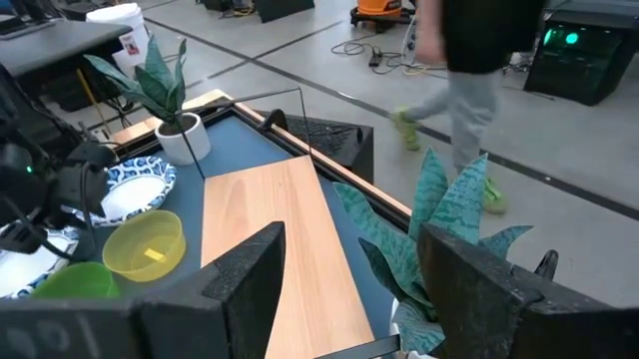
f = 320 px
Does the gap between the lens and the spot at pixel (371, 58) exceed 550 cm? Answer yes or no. No.
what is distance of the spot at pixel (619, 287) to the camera 123 cm.
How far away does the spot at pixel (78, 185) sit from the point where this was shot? 45 cm.
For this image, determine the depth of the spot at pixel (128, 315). 4 cm.
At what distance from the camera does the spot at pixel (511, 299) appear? 6 cm.
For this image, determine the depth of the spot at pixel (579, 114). 214 cm.
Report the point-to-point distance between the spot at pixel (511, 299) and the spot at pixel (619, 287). 165 cm.
